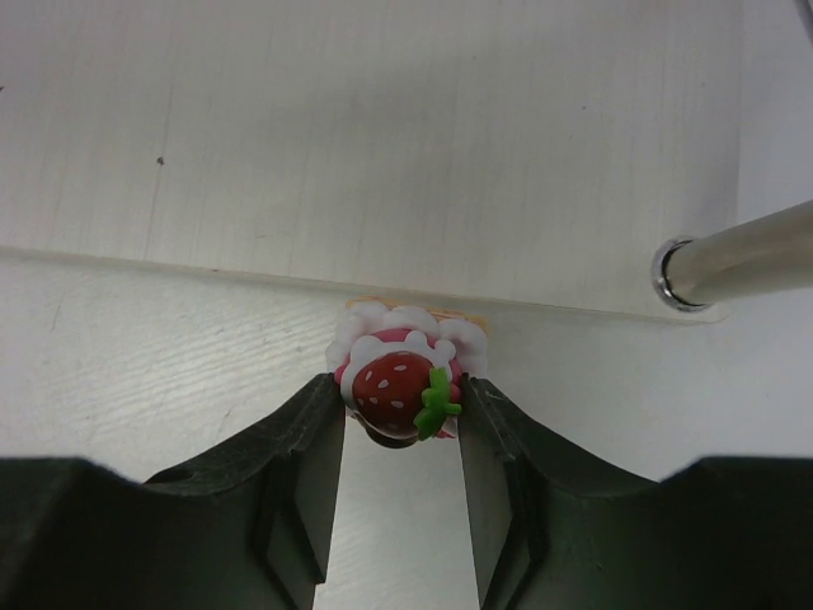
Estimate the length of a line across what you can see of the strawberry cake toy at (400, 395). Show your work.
Physical size ≈ 4.2 cm
Endpoints: (391, 448), (416, 306)
Apparent size = √((416 - 391)² + (448 - 306)²) = 144 px
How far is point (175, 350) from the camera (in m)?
0.246
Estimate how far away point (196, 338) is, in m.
0.247
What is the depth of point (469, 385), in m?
0.129
